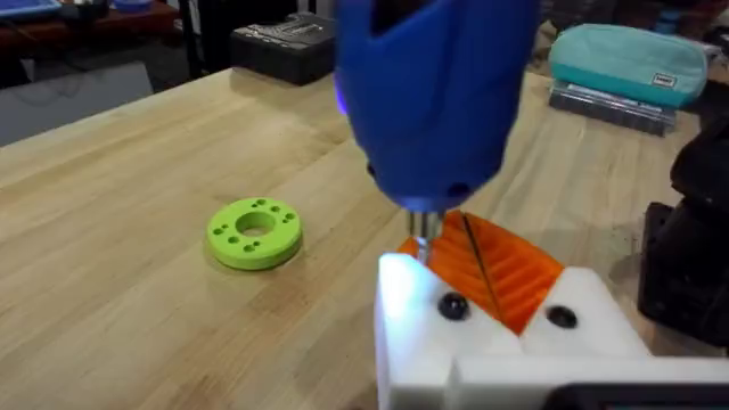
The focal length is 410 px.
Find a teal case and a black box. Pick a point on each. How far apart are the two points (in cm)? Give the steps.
Teal case: at (641, 64), depth ≈ 68.9 cm
Black box: at (285, 50), depth ≈ 70.0 cm
Gap in the image plane ≈ 59.5 cm
Depth gap = 70.0 − 68.9 = 1.1 cm
Total distance = √(gap in the image plane² + depth gap²) = √(59.5² + 1.1²) = 59.5 cm
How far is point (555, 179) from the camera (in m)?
0.549
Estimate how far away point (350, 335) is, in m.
0.334
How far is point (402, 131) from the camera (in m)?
0.092
